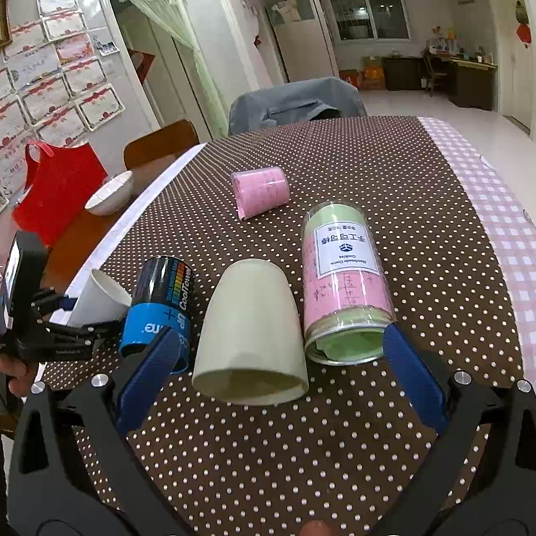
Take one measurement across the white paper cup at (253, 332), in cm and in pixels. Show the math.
Actual size ≈ 6.9 cm
Endpoints: (199, 340), (300, 326)
Apparent size = √((300 - 199)² + (340 - 326)²) = 102 px
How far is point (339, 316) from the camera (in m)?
0.151
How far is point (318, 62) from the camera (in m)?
2.737
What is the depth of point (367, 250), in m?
0.184
